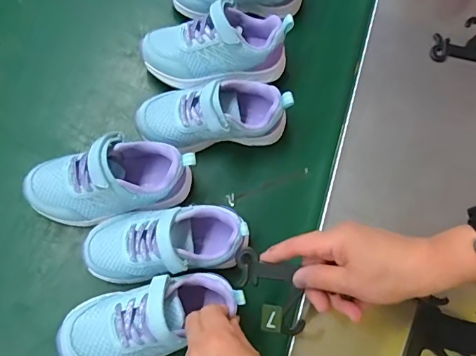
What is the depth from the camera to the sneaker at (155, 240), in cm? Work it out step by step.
Edge pixels: (83, 255), (248, 227)
Actual size across the view ≈ 16.5 cm
Size in the image = sqrt((248 - 83)^2 + (255 - 227)^2) = 167 px
Focal length ≈ 440 px
Distance = focal length * actual size / size in the image = 440 * 16.5 / 167 = 43.5 cm
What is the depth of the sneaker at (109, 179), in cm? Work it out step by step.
Edge pixels: (24, 196), (194, 155)
Actual size across the view ≈ 17.7 cm
Size in the image = sqrt((194 - 24)^2 + (196 - 155)^2) = 175 px
Distance = focal length * actual size / size in the image = 440 * 17.7 / 175 = 44.5 cm
